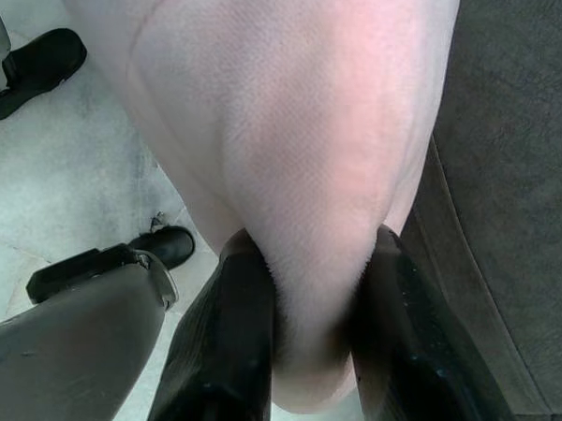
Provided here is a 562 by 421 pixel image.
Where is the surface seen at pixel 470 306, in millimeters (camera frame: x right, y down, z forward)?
(162, 82, 325)

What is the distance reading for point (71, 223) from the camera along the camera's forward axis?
606 mm

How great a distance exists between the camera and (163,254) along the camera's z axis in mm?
586

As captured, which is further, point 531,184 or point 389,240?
point 531,184

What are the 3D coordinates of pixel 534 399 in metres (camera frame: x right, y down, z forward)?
(0.208, 0.156, 0.316)

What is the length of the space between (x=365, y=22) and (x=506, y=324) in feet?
1.053

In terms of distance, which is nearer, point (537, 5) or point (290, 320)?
point (290, 320)

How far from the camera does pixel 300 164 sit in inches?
2.48

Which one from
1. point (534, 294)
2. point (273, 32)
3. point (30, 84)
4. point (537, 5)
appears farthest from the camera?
point (30, 84)

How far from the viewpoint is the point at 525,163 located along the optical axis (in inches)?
10.26

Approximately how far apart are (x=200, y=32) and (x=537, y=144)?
10.55 inches

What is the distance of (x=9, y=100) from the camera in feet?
1.883

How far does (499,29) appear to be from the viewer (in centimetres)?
24.5

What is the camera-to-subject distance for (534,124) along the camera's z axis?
0.252 metres

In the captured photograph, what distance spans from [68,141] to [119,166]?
0.285 feet

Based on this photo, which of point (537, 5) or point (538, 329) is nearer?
point (537, 5)

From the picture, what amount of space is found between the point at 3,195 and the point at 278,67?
689mm

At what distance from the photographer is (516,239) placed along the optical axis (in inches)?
10.97

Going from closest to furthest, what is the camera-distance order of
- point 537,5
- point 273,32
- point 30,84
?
point 273,32
point 537,5
point 30,84

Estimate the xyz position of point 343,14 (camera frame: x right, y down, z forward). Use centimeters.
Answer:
(1.0, -3.1, 6.0)

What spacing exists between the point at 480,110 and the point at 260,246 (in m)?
0.254

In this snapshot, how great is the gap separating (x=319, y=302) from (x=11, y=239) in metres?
0.688

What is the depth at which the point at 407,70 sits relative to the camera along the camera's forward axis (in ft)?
0.217
